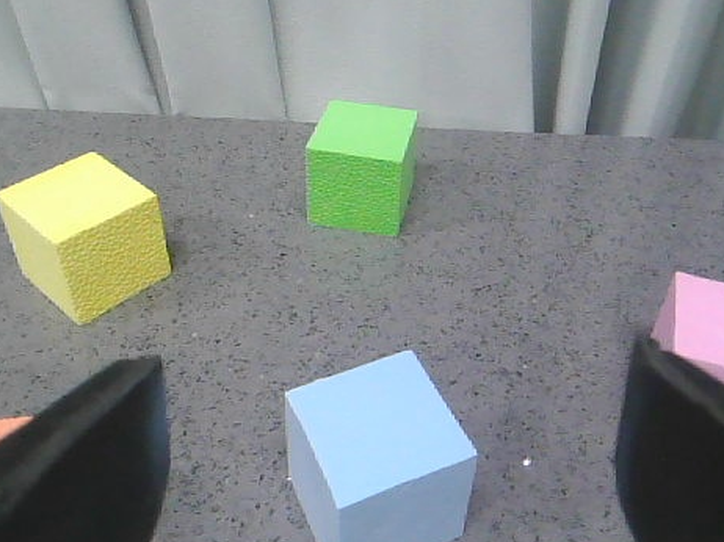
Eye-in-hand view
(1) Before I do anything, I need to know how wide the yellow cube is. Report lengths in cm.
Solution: 8.8
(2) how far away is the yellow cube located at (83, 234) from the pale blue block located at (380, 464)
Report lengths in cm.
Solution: 20.4
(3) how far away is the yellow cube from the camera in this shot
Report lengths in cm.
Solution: 39.7
